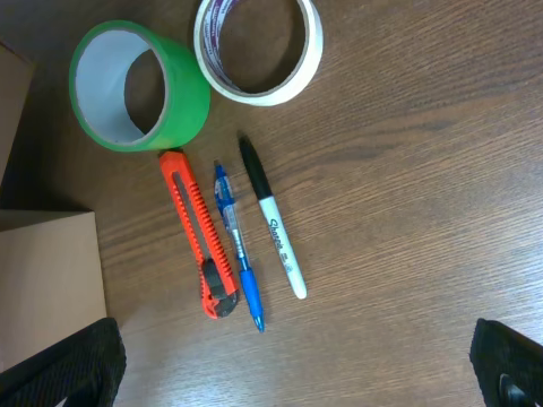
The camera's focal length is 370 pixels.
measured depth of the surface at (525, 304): 0.247 m.
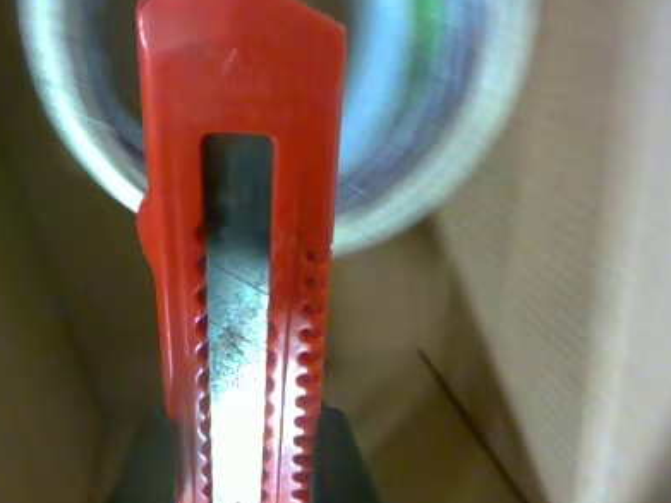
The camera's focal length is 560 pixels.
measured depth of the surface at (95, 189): 0.178 m.
